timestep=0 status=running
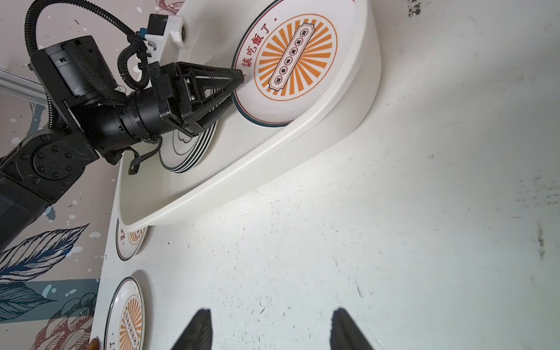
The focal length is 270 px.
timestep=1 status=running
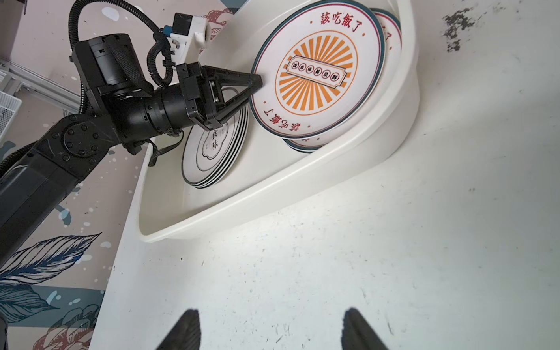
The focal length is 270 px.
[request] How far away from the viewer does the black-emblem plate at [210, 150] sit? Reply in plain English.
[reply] I'd say 48cm.
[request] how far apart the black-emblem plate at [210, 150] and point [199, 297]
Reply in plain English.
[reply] Straight line: 23cm.
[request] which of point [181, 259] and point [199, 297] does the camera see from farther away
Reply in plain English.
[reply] Point [181, 259] is the farther one.
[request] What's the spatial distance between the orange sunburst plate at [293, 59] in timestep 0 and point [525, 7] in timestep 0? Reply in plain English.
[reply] ~21cm
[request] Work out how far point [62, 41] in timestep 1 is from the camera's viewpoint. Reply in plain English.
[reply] Depth: 60cm.
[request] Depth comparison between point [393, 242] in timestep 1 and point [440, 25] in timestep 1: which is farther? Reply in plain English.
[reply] It's point [440, 25] in timestep 1.
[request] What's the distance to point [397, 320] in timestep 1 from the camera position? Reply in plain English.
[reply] That's 22cm.
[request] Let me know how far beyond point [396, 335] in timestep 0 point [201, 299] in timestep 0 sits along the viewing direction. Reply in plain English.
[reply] About 17cm.
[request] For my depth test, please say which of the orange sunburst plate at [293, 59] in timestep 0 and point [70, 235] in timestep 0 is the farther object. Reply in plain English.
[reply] I think point [70, 235] in timestep 0.
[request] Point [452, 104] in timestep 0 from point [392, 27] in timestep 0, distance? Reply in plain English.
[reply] Best guess: 10cm.
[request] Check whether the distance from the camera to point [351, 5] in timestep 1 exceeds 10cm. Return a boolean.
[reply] True
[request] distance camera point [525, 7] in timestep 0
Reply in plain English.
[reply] 20cm, roughly.
